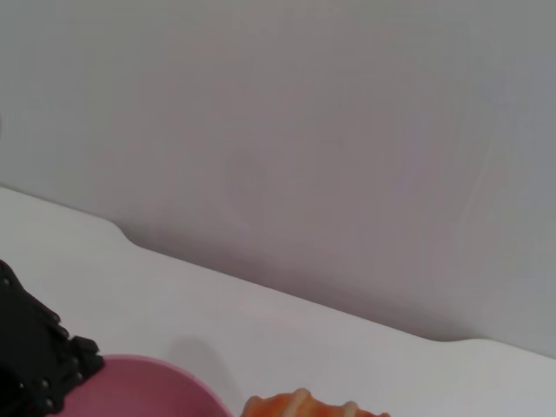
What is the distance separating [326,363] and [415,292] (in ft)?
0.345

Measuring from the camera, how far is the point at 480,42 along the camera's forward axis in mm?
340

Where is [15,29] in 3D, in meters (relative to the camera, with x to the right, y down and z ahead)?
(-0.242, -0.162, 0.478)

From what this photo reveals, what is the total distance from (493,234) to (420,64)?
150 mm

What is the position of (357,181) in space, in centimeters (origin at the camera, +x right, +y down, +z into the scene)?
(6.0, -2.3, 43.0)

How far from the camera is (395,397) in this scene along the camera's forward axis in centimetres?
43.3

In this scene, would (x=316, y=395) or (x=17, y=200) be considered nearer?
(x=316, y=395)

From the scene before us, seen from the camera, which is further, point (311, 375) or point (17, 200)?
point (17, 200)

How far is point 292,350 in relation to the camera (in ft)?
1.508

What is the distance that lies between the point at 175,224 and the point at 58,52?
0.191m

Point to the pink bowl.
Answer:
(148, 392)

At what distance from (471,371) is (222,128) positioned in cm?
30.1

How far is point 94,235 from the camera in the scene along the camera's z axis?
1.811 feet

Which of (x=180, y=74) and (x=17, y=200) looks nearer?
(x=180, y=74)

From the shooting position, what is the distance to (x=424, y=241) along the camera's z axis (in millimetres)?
443

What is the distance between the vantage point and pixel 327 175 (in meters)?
0.436

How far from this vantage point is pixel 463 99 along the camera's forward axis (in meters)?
0.364

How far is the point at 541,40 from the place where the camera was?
328 millimetres
